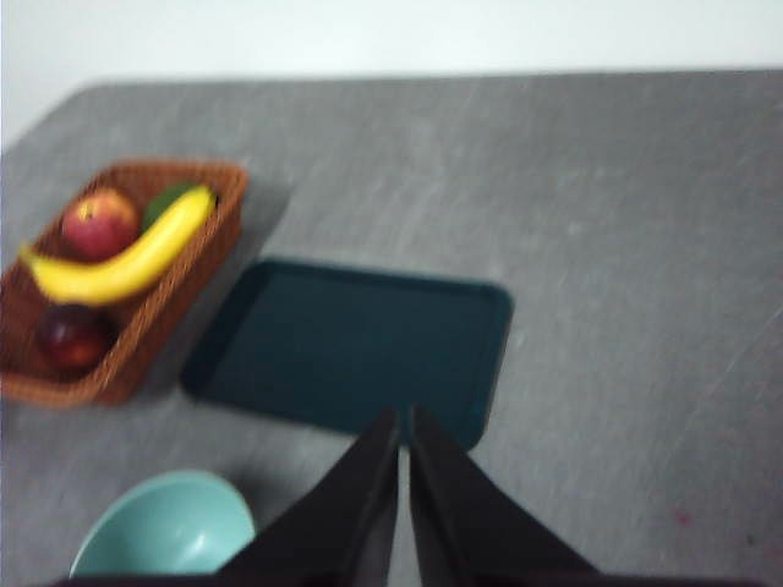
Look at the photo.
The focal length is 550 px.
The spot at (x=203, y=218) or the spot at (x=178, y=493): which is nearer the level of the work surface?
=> the spot at (x=178, y=493)
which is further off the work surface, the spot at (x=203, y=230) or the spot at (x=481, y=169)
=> the spot at (x=203, y=230)
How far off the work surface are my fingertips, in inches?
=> 10.7 in
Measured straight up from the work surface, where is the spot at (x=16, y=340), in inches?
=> 0.9 in
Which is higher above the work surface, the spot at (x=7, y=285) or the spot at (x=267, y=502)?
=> the spot at (x=7, y=285)
